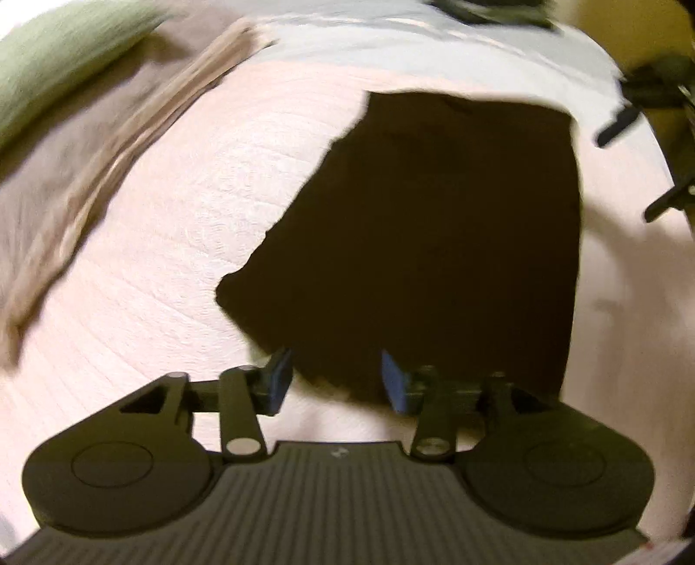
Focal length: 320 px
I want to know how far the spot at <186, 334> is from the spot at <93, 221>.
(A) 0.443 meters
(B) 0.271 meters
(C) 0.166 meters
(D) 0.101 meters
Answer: B
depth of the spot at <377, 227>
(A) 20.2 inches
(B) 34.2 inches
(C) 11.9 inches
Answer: C
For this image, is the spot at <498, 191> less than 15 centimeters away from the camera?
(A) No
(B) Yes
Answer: A
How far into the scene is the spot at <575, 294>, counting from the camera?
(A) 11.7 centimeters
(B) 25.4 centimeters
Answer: B
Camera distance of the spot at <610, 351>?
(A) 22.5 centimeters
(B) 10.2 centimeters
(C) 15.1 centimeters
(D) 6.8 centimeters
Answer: A
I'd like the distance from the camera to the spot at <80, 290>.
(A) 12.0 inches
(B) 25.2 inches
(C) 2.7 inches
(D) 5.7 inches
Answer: A
